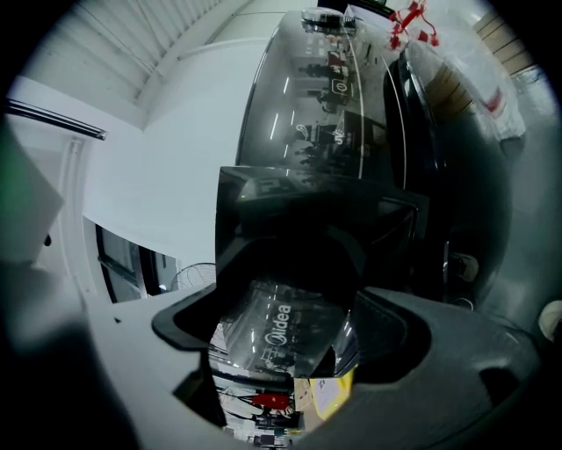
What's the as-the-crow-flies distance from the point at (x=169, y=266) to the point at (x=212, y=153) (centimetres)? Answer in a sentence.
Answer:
Measured point to point, the point at (x=169, y=266) and the point at (x=212, y=153) are 100.5 centimetres apart.
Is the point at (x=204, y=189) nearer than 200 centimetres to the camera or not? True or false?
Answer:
True
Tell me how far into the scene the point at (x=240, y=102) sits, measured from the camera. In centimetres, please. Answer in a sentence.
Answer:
The point at (x=240, y=102) has a depth from the camera of 81.9 centimetres.
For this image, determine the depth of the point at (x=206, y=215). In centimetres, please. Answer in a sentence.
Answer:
From the look of it, the point at (x=206, y=215) is 86.5 centimetres from the camera.
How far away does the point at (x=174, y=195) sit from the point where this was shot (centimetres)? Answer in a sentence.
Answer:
The camera depth at the point at (x=174, y=195) is 85.3 centimetres.
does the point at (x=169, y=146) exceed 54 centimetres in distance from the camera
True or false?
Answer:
True
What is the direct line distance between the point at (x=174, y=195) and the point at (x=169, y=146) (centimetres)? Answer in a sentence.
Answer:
The vector from the point at (x=174, y=195) to the point at (x=169, y=146) has a length of 45.2 centimetres.
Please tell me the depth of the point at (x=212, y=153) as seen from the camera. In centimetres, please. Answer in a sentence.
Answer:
Looking through the camera, the point at (x=212, y=153) is about 83.8 centimetres away.
